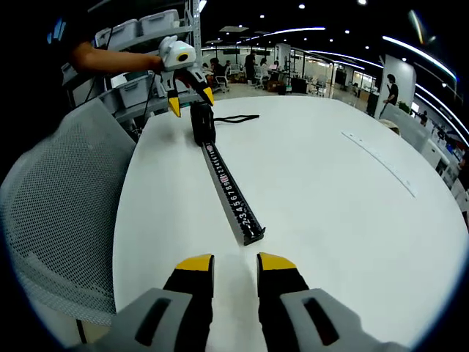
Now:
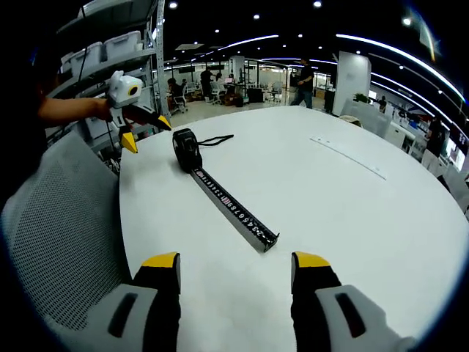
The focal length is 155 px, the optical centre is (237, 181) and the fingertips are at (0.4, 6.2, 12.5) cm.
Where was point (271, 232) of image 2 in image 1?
[258, 223]
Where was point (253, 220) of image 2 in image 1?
[244, 205]
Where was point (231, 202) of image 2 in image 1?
[229, 181]
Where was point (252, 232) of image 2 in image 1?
[237, 219]
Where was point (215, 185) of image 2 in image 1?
[219, 161]
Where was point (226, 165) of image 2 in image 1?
[240, 143]
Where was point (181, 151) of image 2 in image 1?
[196, 123]
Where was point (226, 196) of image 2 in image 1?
[226, 174]
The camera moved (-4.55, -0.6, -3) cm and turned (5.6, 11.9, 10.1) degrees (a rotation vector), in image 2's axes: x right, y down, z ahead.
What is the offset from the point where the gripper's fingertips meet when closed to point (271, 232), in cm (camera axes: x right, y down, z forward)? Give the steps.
Same point in image 1: (258, 223)
Lens distortion: small
With the camera's turn undone = (258, 223) rotated by (-5.6, -11.9, -10.1) degrees = (234, 238)
Parallax in x = 234 − 271 = -37 px
Pixels from centre = 234 − 237 = -3 px
Depth = (focal length × move right − pixels from centre × move ahead) / parallax = (155 × (-4.55) − (-3) × (-3)) / (-37) = (-705.25 − 9) / (-37) = -714.25 / (-37) = 19.3 cm
Right of the camera ≈ 4.5 cm
Down from the camera ≈ 6.7 cm
Offset = (right, down, depth) − fingertips = (4.5, 6.7, 19.3) − (0.4, 6.2, 12.5) = (4.1, 0.5, 6.8) cm
Is that point where the fingertips would close? no
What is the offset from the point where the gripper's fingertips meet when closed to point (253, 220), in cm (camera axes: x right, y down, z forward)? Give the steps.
Same point in image 1: (244, 205)
Lens distortion: small
With the camera's turn undone = (244, 205) rotated by (-5.6, -11.9, -10.1) degrees = (217, 222)
Parallax in x = 217 − 253 = -36 px
Pixels from centre = 217 − 237 = -20 px
Depth = (focal length × move right − pixels from centre × move ahead) / parallax = (155 × (-4.55) − (-20) × (-3)) / (-36) = (-705.25 − 60) / (-36) = -765.25 / (-36) = 21.3 cm
Right of the camera ≈ 2.3 cm
Down from the camera ≈ 5.5 cm
Offset = (right, down, depth) − fingertips = (2.3, 5.5, 21.3) − (0.4, 6.2, 12.5) = (1.9, -0.7, 8.8) cm
Is that point where the fingertips would close? no
